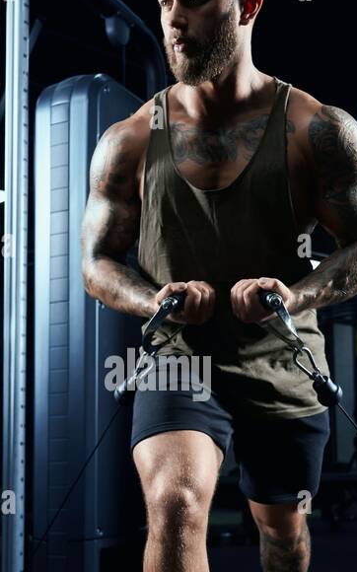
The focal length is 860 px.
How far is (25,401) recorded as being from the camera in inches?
86.2

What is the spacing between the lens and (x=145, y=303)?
148 cm

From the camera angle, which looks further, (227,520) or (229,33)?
(227,520)

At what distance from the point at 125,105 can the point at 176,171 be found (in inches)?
43.2

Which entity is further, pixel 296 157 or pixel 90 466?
pixel 90 466

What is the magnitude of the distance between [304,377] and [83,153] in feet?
3.52

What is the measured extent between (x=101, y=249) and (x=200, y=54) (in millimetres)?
383

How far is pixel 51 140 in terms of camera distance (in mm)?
2497

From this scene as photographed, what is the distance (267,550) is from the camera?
1922mm

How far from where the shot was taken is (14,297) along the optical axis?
217 cm

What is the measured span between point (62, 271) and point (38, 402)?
0.37 metres

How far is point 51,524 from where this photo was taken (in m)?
2.22

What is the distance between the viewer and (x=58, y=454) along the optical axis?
2305 mm

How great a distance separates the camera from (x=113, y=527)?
228cm

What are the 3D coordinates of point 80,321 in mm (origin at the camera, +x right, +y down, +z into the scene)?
(-267, 99, 2338)

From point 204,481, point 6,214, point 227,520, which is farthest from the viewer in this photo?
point 227,520

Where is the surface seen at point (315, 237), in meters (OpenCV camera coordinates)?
(1.33, -0.46, 8.57)

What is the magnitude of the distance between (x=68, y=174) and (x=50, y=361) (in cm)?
52

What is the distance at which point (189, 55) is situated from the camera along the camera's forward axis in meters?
1.53

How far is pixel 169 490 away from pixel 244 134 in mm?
664

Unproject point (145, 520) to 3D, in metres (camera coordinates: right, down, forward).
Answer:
(-0.10, 0.68, 2.41)

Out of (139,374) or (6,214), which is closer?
(139,374)

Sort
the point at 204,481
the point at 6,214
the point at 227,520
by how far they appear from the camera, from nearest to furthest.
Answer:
the point at 204,481 → the point at 6,214 → the point at 227,520
